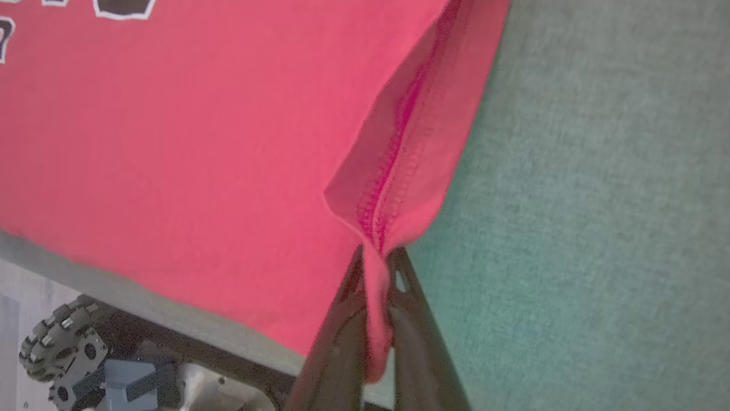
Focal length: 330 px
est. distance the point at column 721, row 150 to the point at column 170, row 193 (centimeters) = 23
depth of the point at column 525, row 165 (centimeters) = 12
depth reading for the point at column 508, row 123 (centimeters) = 12
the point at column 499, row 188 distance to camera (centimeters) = 13
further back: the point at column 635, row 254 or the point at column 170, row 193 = point at column 170, row 193
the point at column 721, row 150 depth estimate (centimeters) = 10
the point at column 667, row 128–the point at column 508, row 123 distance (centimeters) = 5
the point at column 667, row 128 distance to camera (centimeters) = 11
